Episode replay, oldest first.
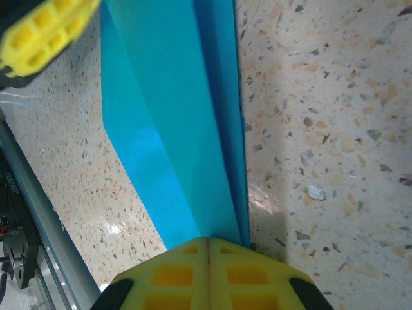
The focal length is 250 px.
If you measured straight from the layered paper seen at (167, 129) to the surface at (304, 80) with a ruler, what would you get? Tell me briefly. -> Around 5.9 centimetres.
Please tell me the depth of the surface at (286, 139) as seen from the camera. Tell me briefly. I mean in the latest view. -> Approximately 7.2 centimetres.
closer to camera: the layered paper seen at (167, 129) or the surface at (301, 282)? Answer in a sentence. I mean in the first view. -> The surface at (301, 282) sits closer.
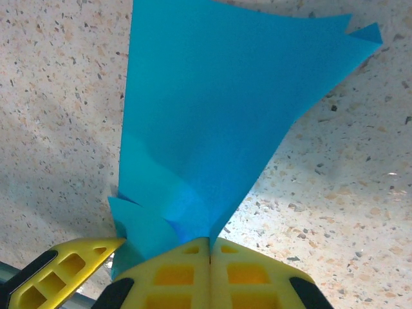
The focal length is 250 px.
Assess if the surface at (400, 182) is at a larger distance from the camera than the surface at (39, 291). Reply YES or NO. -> NO
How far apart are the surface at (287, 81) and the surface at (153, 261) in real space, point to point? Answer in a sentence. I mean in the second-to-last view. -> I get 6.4 centimetres.
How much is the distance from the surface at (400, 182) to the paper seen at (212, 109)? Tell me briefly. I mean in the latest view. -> Roughly 7.4 centimetres in a straight line.
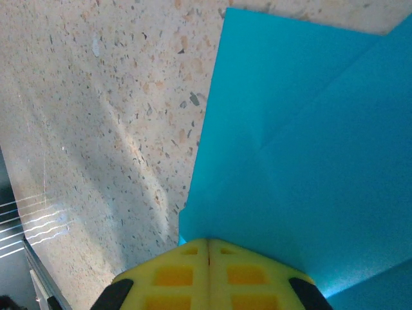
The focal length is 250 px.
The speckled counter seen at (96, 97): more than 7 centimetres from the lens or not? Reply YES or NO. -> YES
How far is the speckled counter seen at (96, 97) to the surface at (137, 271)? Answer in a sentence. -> My estimate is 9.9 centimetres.
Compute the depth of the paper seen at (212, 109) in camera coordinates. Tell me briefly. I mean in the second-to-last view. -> Close to 10.4 centimetres.
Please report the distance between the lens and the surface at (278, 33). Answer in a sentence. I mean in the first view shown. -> The camera is 7.0 centimetres from the surface at (278, 33).
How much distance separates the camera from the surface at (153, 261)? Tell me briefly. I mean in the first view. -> 7.3 centimetres, roughly.
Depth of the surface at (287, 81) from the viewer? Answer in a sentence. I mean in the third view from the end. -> That's 6.9 centimetres.
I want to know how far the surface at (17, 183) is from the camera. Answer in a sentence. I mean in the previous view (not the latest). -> That's 20.0 centimetres.
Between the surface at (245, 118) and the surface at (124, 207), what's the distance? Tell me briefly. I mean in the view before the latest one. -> Roughly 9.5 centimetres.
